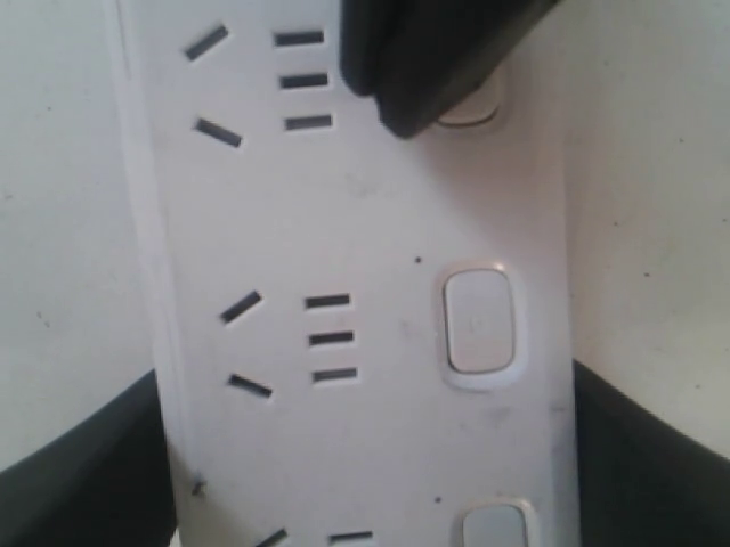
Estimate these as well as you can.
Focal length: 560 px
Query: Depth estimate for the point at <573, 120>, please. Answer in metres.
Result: 0.120 metres
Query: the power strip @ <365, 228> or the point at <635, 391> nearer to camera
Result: the power strip @ <365, 228>
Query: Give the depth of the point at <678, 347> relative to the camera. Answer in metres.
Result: 0.126 metres
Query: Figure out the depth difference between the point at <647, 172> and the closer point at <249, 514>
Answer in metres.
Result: 0.028 metres
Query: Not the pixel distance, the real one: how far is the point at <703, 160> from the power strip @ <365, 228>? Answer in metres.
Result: 0.081 metres
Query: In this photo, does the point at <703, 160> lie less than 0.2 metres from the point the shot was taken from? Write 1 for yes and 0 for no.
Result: 1
